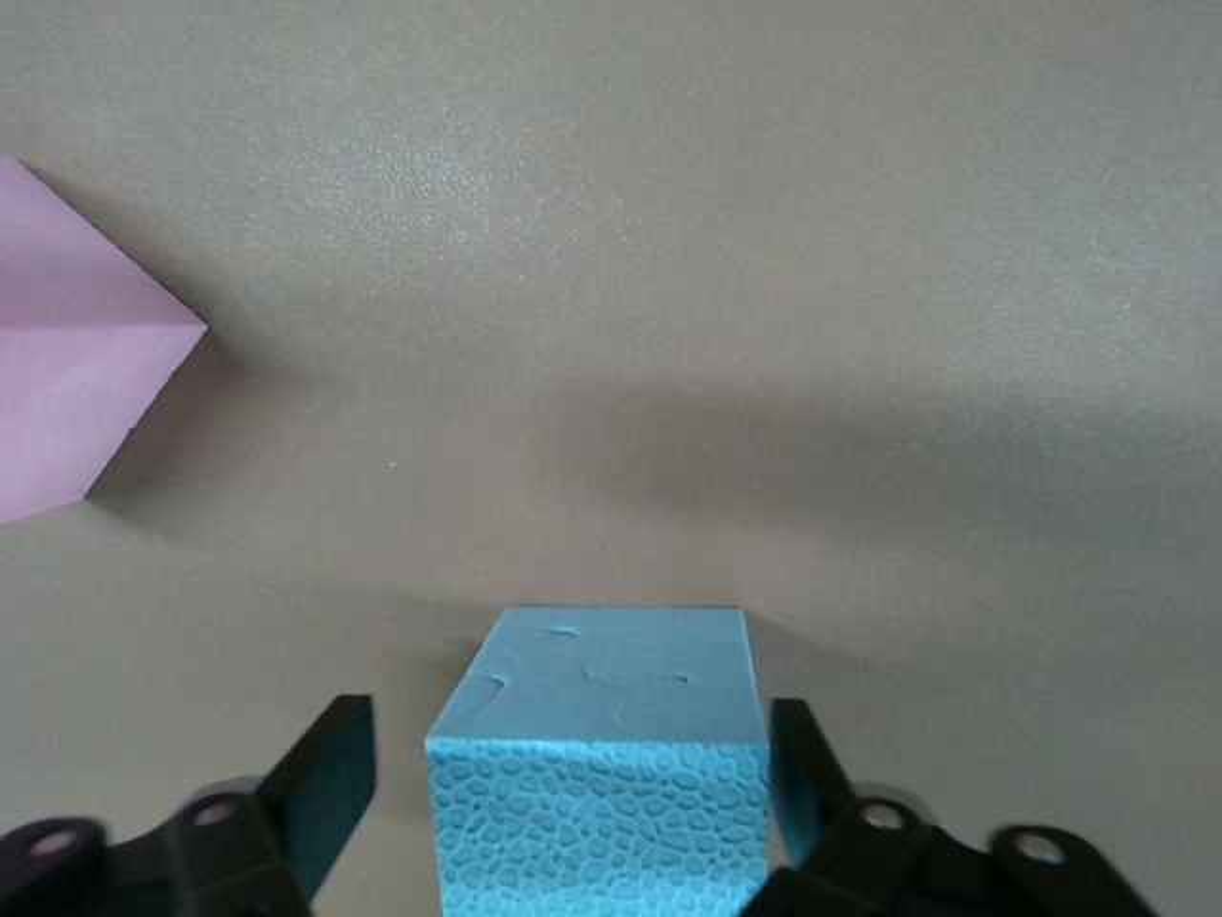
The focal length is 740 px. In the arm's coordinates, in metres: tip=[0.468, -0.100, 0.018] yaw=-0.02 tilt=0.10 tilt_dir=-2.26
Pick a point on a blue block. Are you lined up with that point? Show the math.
Blue block: at (602, 767)
Spot straight below the gripper: (570, 746)
Error right in the image ≈ 0.011 m
Error up in the image ≈ 0.016 m (measured parallel to the ground, though from here the point appears below the landing spot)
Image right, in the arm's axes = (cos(yaw), sin(yaw)) = (cos(-0.02), sin(-0.02)) = (1.000, -0.020)
Image up, in the arm's axes = (-sin(yaw), cos(yaw)) = (0.020, 1.000)
Move = error right · image right + error up · image up = 0.011 · (1.000, -0.020) + 0.016 · (0.020, 1.000) = (0.011, 0.016) m
Goal = tip + move = (0.468, -0.100) + (0.011, 0.016) = (0.479, -0.084) m
Distance to move = √(0.011² + 0.016²) = 0.019 m
Lined up (within 0.02 m)? 0.019 < 0.02, so yes
